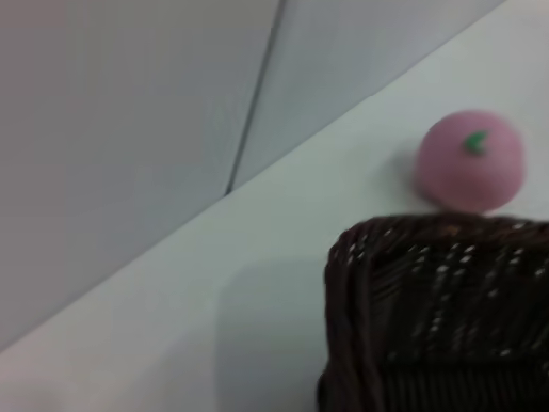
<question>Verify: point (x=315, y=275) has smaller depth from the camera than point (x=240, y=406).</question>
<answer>Nope.</answer>
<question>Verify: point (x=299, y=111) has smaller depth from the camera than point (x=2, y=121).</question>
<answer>Nope.</answer>
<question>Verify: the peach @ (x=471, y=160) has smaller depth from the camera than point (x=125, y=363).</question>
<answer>Nope.</answer>
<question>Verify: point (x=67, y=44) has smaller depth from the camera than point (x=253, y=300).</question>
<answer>Yep.</answer>
